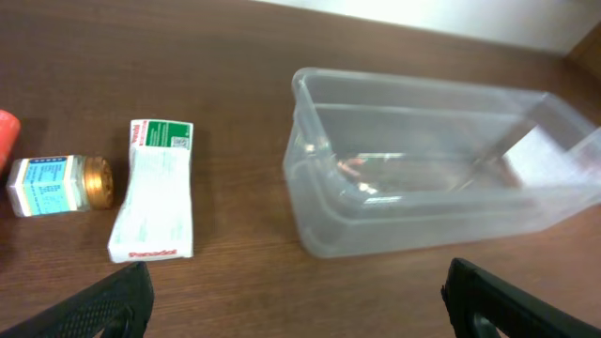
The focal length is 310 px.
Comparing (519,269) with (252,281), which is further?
(519,269)

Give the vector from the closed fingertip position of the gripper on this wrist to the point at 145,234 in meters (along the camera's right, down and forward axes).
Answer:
(-0.104, 0.009, 0.107)

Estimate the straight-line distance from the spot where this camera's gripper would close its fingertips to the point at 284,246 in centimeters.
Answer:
16.1

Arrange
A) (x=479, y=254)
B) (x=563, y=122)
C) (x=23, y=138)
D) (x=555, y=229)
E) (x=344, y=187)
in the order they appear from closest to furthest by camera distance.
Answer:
(x=344, y=187) < (x=23, y=138) < (x=479, y=254) < (x=563, y=122) < (x=555, y=229)

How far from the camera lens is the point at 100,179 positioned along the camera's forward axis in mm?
213

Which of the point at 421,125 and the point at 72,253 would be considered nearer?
the point at 72,253

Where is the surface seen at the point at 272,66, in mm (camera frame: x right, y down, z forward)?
(-41, -146, 430)

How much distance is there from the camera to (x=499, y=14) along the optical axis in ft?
2.332

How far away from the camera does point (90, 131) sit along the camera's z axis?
10.92 inches

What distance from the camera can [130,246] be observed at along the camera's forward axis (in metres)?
0.197

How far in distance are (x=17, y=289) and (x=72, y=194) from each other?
6.3 centimetres

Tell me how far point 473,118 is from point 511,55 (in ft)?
1.828

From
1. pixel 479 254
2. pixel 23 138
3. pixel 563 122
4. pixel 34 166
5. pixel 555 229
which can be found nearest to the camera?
pixel 34 166

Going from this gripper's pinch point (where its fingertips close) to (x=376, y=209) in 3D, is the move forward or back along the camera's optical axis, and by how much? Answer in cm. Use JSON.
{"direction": "forward", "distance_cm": 8.7}

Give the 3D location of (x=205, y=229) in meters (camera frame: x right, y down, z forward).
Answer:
(-0.078, 0.048, 0.244)

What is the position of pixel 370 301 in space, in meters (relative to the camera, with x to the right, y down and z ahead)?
(0.054, 0.105, 0.241)

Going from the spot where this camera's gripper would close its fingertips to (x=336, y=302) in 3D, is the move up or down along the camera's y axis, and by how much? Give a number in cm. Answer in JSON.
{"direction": "down", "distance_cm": 6.9}

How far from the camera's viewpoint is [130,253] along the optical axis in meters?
0.200

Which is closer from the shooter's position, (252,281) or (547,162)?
(252,281)

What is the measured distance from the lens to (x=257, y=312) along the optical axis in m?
0.214

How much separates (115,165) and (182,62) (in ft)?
0.588

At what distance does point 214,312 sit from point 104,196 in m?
0.114

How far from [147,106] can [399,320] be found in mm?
311

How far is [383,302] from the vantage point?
244 millimetres

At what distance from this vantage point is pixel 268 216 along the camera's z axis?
26.8cm

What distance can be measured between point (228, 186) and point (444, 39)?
647mm

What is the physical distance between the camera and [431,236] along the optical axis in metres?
0.263
